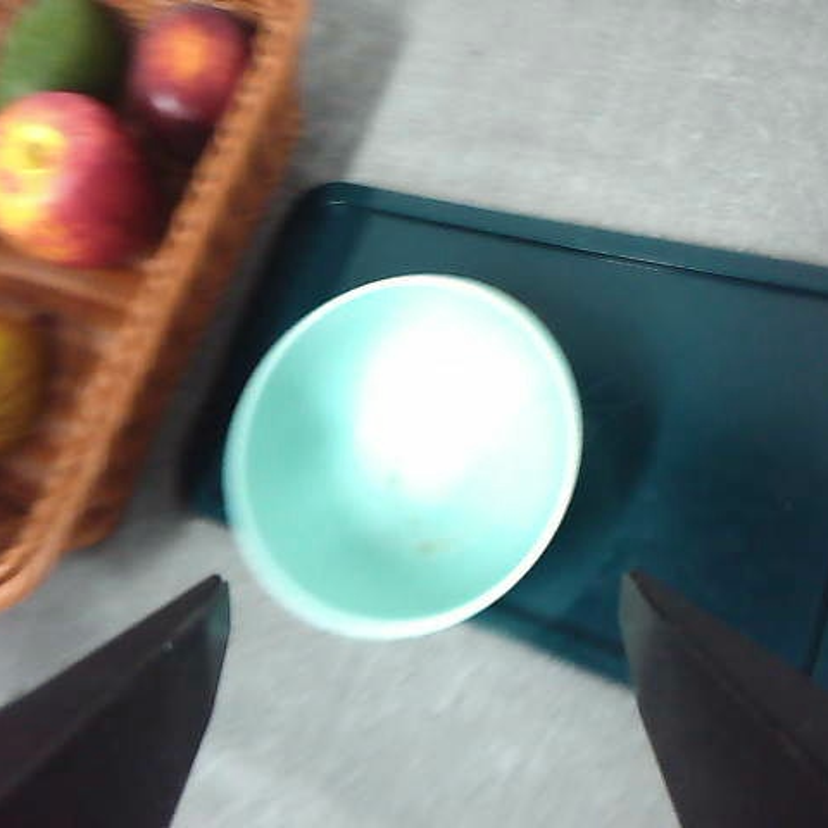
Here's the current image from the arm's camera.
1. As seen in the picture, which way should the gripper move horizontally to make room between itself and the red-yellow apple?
Right.
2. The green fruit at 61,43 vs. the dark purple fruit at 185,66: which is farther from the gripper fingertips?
The green fruit.
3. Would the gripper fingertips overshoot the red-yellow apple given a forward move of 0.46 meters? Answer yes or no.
Yes.
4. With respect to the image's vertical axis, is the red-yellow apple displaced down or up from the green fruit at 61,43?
Down.
